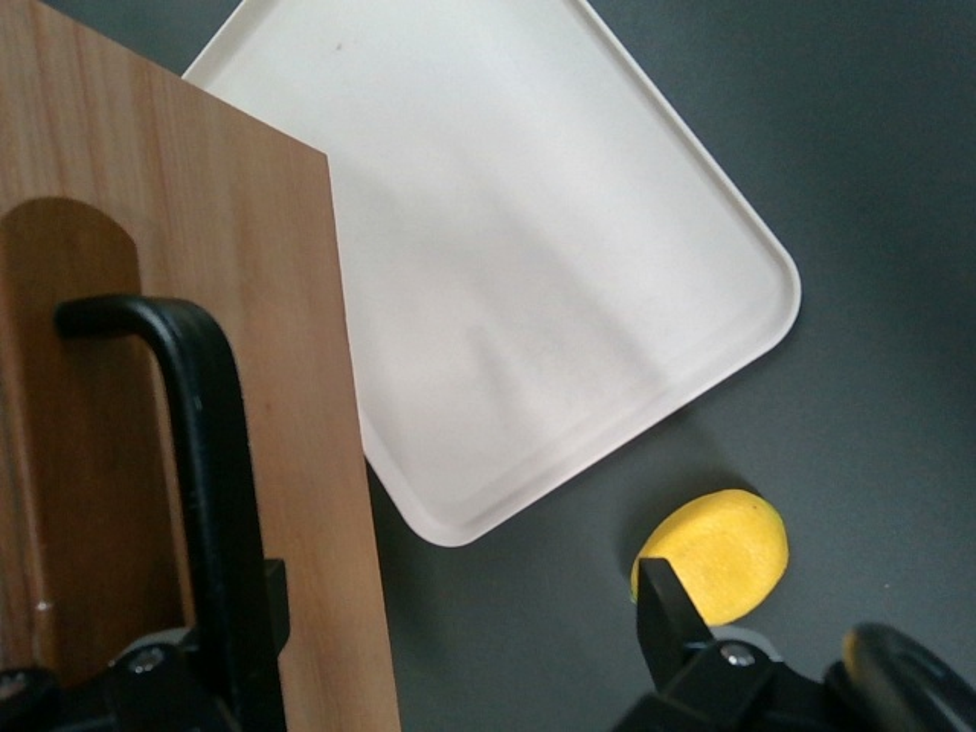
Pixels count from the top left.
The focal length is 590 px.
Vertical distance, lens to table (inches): 13.2
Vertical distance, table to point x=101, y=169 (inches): 9.2
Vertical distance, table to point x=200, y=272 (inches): 8.2
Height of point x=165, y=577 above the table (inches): 9.4
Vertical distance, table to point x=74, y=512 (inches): 10.1
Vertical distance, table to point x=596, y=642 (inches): 0.0
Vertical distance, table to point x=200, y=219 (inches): 8.1
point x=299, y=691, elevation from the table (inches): 8.0
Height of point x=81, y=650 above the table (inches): 10.2
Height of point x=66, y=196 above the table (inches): 9.6
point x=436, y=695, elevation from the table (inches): 0.0
